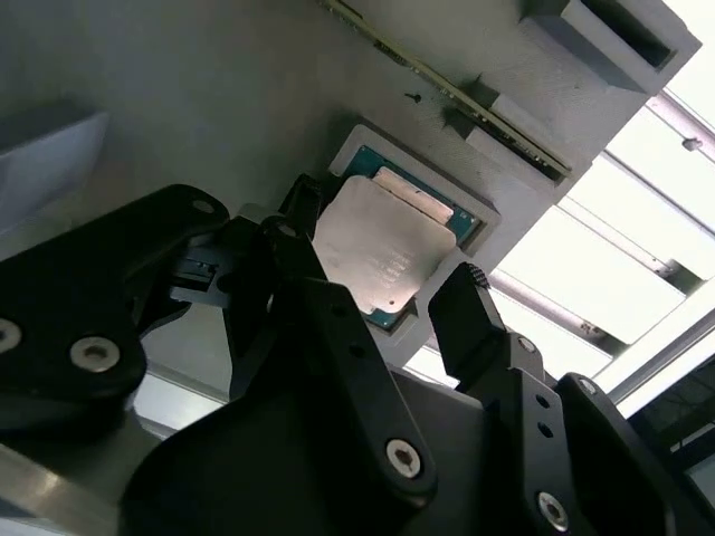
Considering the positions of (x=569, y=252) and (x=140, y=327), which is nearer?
(x=140, y=327)

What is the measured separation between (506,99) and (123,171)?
0.12 meters

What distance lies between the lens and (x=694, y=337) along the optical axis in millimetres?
195

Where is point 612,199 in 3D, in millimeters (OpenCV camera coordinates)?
(95, -24, 163)

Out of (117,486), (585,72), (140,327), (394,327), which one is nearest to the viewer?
(117,486)

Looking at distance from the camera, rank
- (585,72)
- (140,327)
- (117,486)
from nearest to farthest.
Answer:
(117,486)
(140,327)
(585,72)

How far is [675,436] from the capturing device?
1.36 meters

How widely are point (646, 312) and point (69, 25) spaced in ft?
0.77

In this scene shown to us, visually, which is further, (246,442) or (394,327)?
(394,327)

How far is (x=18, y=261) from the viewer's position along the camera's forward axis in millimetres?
70

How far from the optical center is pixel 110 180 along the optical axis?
0.15 meters

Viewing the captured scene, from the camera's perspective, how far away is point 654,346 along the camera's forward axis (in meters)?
0.20

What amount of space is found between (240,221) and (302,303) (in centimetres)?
4.1

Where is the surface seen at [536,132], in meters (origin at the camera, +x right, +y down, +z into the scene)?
(0.050, -0.037, 0.122)

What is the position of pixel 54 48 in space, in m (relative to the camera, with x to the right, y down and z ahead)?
(-0.090, -0.065, 0.130)

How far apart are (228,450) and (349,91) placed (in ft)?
0.36

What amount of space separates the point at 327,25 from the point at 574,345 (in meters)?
0.17

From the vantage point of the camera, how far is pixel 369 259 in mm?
149

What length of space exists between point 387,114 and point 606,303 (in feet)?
0.41

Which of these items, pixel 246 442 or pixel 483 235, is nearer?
pixel 246 442

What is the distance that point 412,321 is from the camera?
0.17m

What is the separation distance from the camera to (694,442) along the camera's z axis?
1081 mm

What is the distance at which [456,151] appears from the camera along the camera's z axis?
14.6 centimetres
